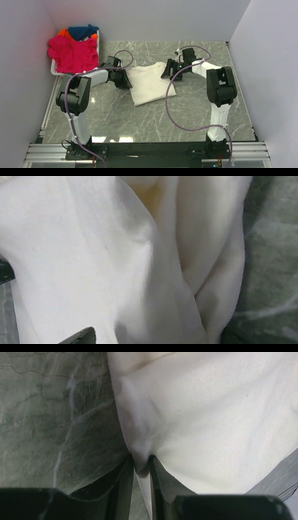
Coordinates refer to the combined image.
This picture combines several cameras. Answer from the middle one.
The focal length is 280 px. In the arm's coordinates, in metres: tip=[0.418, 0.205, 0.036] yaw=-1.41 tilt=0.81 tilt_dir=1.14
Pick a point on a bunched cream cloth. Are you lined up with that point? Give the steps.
Bunched cream cloth: at (140, 292)
Where the gripper would land if it went straight down: (156, 333)
Offset right in the image ~ 0.014 m (as if seen from straight overhead; perspective puts the point's pixel left of the landing spot)
Offset up in the image ~ 0.036 m
Image right, in the arm's axes = (cos(yaw), sin(yaw)) = (cos(-1.41), sin(-1.41)) = (0.160, -0.987)
Image up, in the arm's axes = (-sin(yaw), cos(yaw)) = (0.987, 0.160)
Move = offset right * image right + offset up * image up = 0.014 * (0.160, -0.987) + 0.036 * (0.987, 0.160) = (0.038, -0.008) m
New position = tip + move = (0.418, 0.205) + (0.038, -0.008) = (0.456, 0.197) m
Length of the move = sqrt(0.038**2 + (-0.008)**2) = 0.039 m
Lined up (within 0.02 m)? 0.039 >= 0.02, so no
